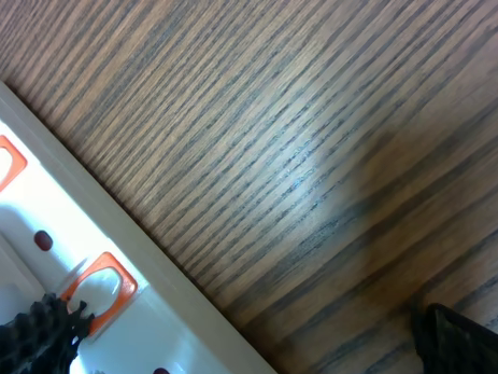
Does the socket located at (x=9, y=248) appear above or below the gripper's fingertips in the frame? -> Above
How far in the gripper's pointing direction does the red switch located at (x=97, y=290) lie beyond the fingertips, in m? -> 0.010 meters
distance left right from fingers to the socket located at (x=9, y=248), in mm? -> Left by 71 millimeters
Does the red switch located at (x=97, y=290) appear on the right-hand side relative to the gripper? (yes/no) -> No
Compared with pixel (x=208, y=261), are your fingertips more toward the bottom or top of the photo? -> Bottom
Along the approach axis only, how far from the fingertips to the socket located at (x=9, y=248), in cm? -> 1.3 centimeters
